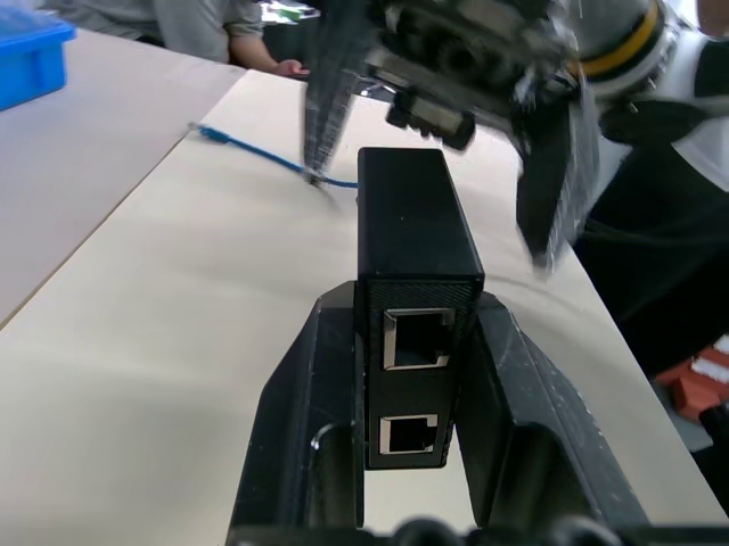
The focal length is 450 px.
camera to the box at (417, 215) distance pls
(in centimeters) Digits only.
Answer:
8.2
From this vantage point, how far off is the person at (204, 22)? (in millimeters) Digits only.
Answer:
1093
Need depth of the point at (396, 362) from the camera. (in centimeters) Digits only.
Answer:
7.8
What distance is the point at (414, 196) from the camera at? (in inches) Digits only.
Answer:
3.4
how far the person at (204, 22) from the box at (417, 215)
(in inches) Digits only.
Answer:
49.2
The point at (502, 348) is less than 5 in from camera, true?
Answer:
yes
